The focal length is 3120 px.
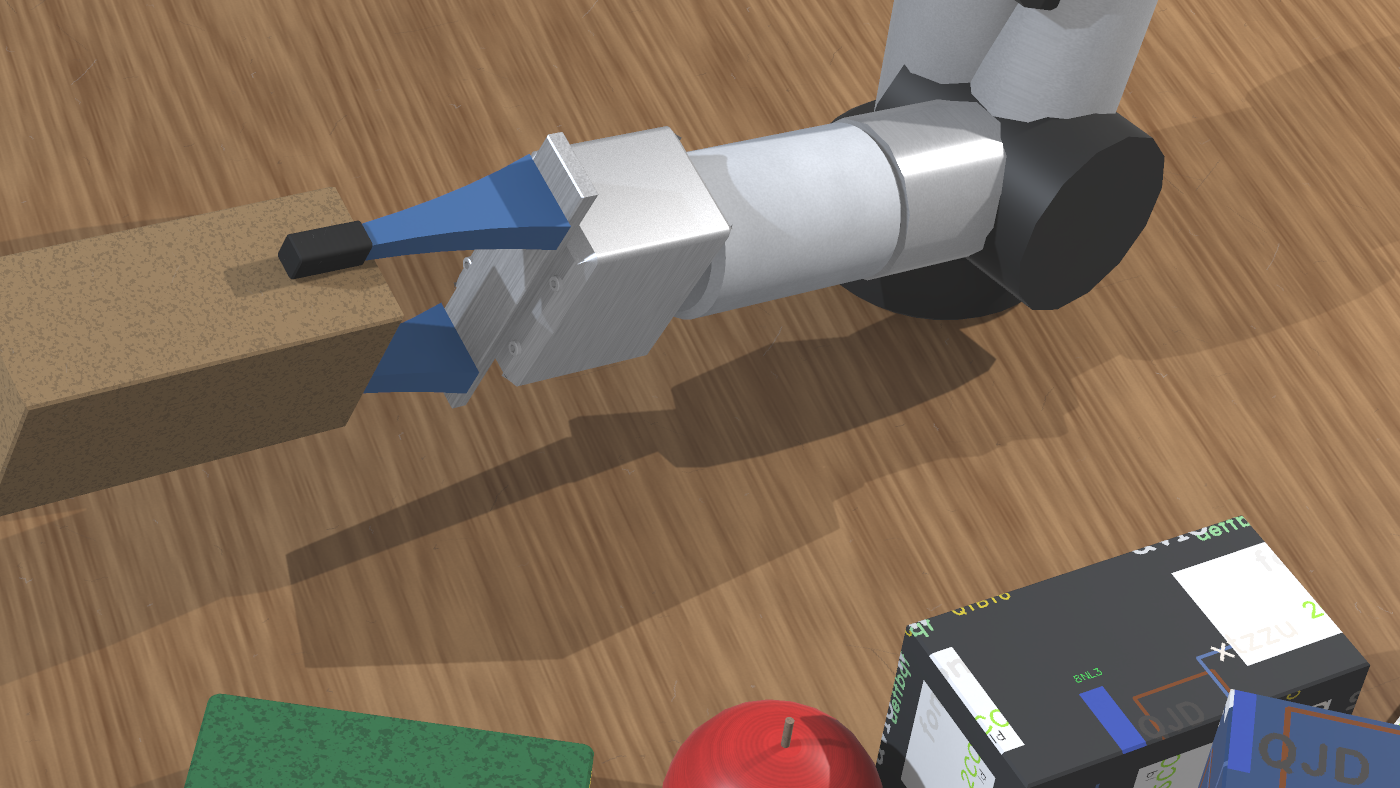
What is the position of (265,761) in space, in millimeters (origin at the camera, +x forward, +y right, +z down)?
(874, -122, 103)

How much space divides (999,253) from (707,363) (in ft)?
0.352

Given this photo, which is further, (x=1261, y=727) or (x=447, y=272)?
(x=447, y=272)

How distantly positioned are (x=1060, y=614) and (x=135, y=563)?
0.288 m

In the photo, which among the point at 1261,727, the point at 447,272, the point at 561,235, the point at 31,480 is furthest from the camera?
the point at 447,272

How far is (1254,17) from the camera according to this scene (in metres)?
1.240

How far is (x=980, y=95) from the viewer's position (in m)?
1.030

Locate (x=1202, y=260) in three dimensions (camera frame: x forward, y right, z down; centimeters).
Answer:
(112.6, 18.1, -4.8)

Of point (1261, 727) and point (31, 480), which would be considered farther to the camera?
point (31, 480)

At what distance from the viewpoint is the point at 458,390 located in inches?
37.72

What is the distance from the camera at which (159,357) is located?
2.728 feet

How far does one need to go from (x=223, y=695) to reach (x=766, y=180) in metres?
0.231

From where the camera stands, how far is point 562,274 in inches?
36.07

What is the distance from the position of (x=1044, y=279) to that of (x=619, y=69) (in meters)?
0.215

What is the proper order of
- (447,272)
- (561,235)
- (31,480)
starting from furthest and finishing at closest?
(447,272)
(561,235)
(31,480)

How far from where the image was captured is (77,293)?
833mm

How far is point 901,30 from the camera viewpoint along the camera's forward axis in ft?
3.413

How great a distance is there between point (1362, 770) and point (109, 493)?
0.435 m

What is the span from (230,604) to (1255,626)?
30.9cm

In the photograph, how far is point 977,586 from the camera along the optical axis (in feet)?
3.264

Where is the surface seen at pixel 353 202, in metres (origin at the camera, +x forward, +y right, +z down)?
(1.100, -0.122, -0.067)

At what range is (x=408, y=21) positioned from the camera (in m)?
1.180

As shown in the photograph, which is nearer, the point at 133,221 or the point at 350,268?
the point at 350,268
